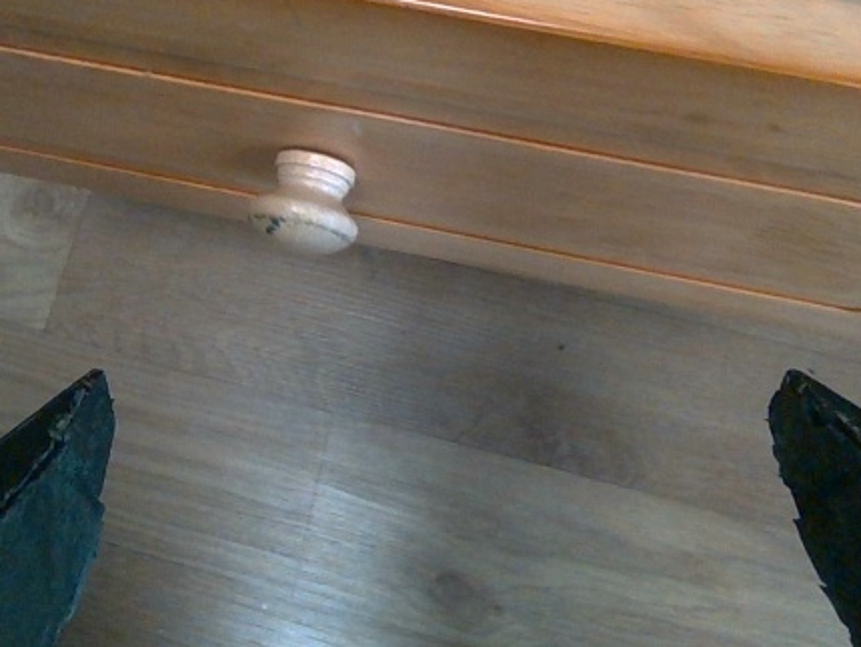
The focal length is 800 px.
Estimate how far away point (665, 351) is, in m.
0.490
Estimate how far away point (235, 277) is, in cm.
51.5
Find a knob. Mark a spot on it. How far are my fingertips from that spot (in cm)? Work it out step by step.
Where the fingertips would meet: pixel (426, 391), depth ≈ 10.0 cm
Knob: pixel (303, 213), depth ≈ 16.9 cm
Ahead = object depth − fingertip depth = 16.9 − 10.0 = 6.9 cm
Right of the fingertips ≈ -2.1 cm
Down from the fingertips ≈ -2.2 cm
Total distance = √(ahead² + right² + down²) = √(6.9² + (-2.1)² + (-2.2)²) = 7.5 cm
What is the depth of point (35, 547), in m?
0.081
